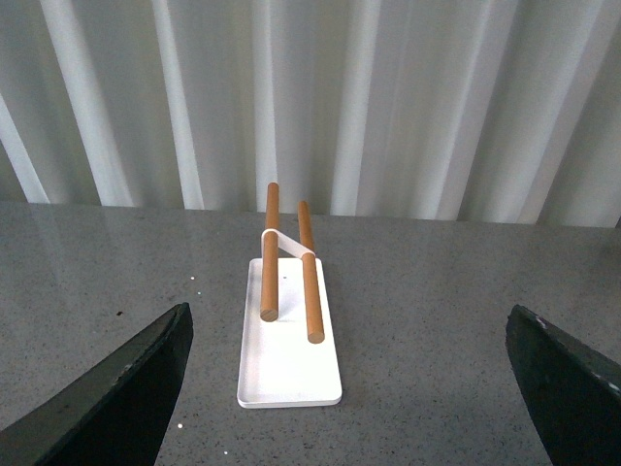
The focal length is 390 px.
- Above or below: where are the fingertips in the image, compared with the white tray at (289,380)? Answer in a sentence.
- In the image, the fingertips are above the white tray at (289,380).
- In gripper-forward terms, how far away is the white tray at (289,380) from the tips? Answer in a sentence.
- The white tray at (289,380) lies ahead of the gripper tips, along the gripper axis, by 20.1 centimetres.
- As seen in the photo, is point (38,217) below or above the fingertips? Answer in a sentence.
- Point (38,217) appears above the fingertips in the photo.
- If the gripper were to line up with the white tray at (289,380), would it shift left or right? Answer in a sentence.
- For alignment with the white tray at (289,380), the direction of travel is left.
